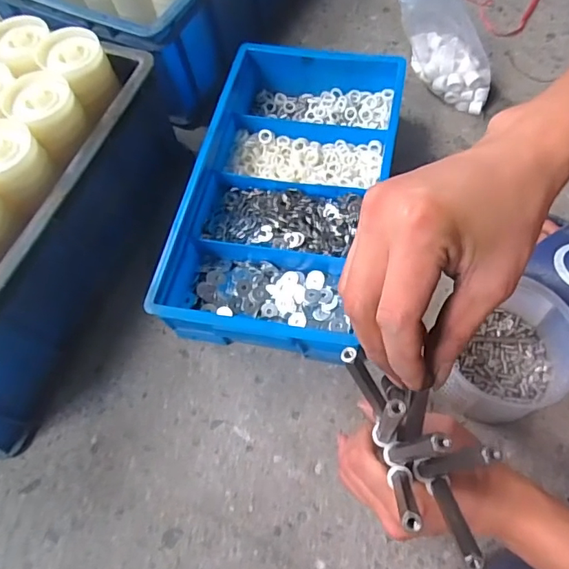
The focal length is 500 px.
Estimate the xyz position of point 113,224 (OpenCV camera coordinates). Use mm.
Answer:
(-187, -68, 566)

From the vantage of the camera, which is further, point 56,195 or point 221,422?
point 221,422

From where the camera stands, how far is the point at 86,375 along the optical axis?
0.530 m

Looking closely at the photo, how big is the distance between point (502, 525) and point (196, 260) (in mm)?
357

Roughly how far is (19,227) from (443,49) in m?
0.511

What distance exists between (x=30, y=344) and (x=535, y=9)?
0.773 m

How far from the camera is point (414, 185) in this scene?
8.96 inches

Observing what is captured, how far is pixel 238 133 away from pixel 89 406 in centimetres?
33.3

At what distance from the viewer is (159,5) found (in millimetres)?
588

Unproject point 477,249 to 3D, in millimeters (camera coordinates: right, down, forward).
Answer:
(89, -17, 223)

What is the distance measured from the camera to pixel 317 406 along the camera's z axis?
484 millimetres

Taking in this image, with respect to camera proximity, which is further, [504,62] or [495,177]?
[504,62]

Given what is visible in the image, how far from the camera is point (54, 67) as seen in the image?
1.569ft

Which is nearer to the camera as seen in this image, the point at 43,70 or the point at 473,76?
the point at 43,70

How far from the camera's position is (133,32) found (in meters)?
0.531

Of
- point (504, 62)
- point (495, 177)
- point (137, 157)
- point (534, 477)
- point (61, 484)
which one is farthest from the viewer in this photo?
point (504, 62)

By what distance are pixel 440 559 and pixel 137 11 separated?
0.684 meters

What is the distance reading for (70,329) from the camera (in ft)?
1.766

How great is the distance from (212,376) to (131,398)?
0.272 feet

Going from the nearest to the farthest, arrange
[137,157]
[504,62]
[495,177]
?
[495,177] < [137,157] < [504,62]

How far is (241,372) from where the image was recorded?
50.9 cm

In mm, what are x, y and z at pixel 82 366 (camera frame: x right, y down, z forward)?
(-203, 82, 533)

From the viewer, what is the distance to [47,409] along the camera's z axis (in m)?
0.519
